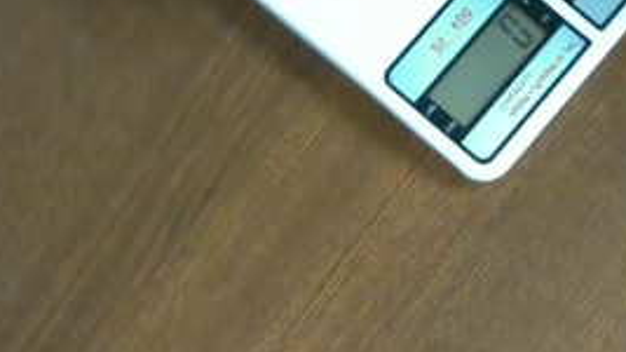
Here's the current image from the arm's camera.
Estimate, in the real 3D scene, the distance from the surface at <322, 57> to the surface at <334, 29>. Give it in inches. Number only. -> 1
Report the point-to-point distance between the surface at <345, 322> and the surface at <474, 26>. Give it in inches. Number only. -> 5
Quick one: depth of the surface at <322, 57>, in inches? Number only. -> 13
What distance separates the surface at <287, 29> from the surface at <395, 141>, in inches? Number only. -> 3
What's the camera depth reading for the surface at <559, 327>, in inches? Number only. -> 12
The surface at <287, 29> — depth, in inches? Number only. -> 14
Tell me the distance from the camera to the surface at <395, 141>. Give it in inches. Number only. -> 13
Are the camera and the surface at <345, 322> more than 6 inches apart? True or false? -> True.
